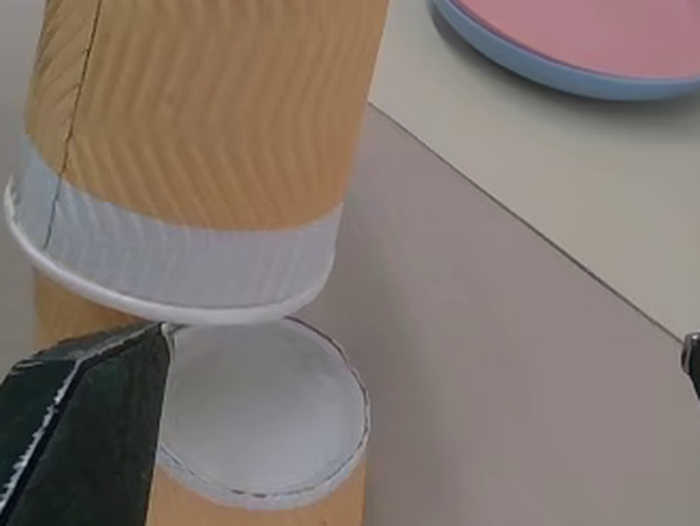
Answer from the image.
Operator: The point at (598, 235) — depth?
Robot: 384 mm.
Operator: Am I right that the point seen at (213, 50) is closer to the camera than the point at (286, 341), or not? (Y/N)
Robot: Y.
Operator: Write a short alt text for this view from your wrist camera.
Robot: Tan paper cups with white rims are seen close up between dark gripper fingers, with a pink and blue dish in the top right corner.
Operator: Need the farther of the point at (128, 446) and the point at (584, 167) from the camera.
Robot: The point at (584, 167).
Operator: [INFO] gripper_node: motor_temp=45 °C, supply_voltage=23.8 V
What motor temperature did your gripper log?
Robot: 45 °C
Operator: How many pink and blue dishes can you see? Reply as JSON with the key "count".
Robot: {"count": 1}
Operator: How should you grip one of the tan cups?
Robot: Close your fingers gently around its side, since it looks like paper and could crush if squeezed hard.
